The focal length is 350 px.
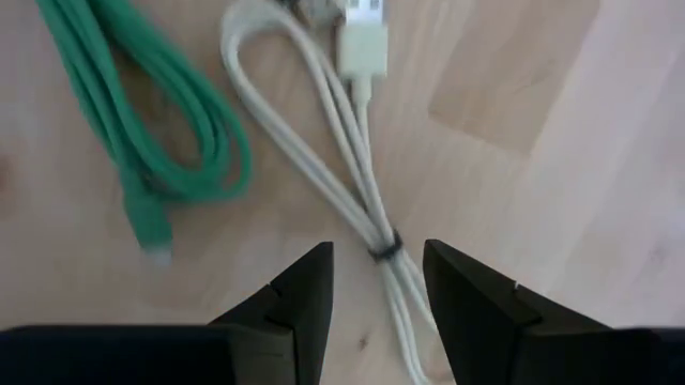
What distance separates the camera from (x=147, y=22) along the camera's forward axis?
0.292ft

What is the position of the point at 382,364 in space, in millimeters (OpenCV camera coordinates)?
(16, 73, 147)

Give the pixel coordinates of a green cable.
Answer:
(162,140)

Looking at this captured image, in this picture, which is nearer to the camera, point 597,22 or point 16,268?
point 16,268

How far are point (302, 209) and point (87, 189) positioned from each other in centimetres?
6.5

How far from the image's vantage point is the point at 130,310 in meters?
0.12

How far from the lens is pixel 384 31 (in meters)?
0.11

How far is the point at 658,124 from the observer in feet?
0.48

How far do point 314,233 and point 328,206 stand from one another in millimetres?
11

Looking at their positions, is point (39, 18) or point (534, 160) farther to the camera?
point (534, 160)

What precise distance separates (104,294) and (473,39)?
0.15 meters

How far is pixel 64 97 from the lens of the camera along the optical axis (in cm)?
9.4

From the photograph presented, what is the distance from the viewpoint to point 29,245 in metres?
0.10

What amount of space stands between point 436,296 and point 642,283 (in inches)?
5.98

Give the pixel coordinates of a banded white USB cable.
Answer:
[353,193]

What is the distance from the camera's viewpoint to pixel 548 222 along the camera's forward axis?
5.82 inches

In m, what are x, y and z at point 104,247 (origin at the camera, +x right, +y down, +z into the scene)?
(-0.075, 0.017, 0.107)

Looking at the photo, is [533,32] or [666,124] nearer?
[533,32]

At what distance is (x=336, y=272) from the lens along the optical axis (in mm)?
130
